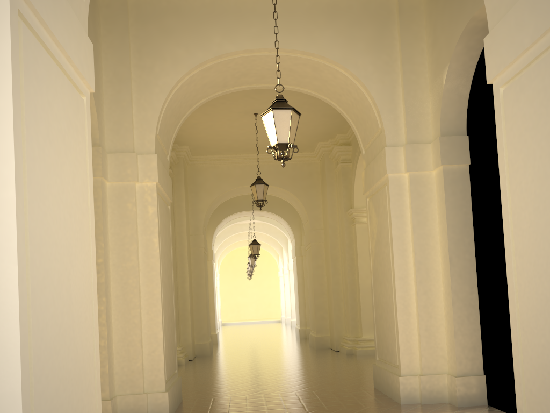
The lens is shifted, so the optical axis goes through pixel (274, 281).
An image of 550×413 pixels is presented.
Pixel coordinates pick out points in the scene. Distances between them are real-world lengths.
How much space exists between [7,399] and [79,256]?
4.37ft

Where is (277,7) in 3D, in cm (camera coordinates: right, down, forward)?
(5, -431, 739)

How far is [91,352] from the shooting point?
374cm

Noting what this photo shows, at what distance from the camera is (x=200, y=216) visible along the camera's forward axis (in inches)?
616

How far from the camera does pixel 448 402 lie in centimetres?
715

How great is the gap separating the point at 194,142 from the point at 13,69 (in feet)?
39.4

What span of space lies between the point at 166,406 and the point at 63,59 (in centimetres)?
493

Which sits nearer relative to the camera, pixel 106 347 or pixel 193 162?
pixel 106 347

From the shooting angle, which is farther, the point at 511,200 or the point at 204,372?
the point at 204,372

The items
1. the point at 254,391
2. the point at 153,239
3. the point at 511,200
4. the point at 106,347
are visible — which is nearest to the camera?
the point at 511,200

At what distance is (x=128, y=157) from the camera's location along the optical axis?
6.99 meters

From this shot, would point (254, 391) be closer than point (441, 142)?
No

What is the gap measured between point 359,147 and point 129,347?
8851 millimetres

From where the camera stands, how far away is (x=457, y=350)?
6.93 metres

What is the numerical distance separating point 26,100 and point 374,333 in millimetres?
7002

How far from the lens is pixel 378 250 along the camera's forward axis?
811cm

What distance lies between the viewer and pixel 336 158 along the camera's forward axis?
1455cm

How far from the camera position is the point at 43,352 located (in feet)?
9.41

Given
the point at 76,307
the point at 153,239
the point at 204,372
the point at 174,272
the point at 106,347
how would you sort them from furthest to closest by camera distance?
the point at 174,272 > the point at 204,372 > the point at 153,239 > the point at 106,347 > the point at 76,307

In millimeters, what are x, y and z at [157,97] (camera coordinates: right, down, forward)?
(-1805, -2822, 7200)

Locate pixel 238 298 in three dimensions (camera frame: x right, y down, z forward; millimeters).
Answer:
(-3252, 1483, 42193)

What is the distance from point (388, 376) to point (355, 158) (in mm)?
7585

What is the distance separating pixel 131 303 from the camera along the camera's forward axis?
694cm
